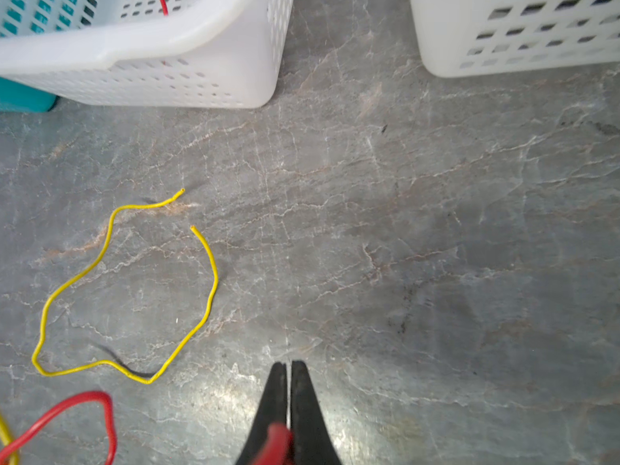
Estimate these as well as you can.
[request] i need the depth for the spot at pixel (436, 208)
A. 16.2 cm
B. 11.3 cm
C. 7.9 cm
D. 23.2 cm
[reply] A.
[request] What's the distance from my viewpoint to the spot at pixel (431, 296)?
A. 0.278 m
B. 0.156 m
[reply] B.
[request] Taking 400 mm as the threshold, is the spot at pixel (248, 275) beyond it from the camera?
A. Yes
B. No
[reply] B.
